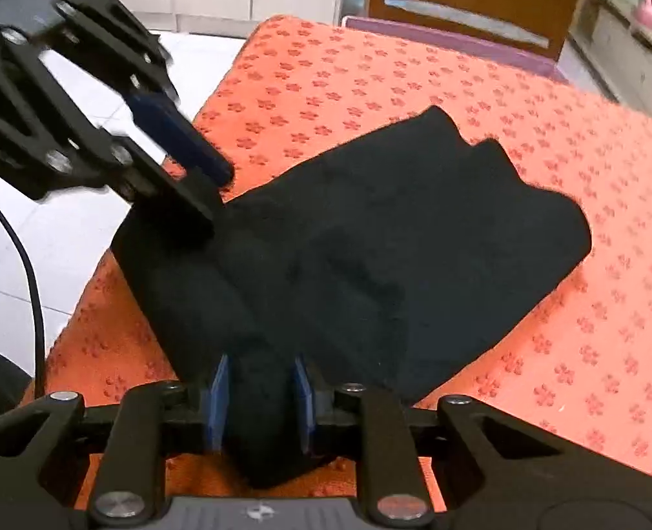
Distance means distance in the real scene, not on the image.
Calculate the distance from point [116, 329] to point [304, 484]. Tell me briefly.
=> As the crow flies, point [116, 329] to point [304, 484] is 10.0 cm.
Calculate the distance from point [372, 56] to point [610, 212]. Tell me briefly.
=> As the crow flies, point [372, 56] to point [610, 212] is 23.1 cm.
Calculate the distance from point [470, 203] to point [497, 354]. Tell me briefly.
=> As the crow flies, point [470, 203] to point [497, 354] is 8.4 cm.
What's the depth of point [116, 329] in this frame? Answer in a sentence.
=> Seen from the camera, point [116, 329] lies at a depth of 18.7 cm.
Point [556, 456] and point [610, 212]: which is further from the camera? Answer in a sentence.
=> Between point [556, 456] and point [610, 212], the greater distance from the camera belongs to point [610, 212].
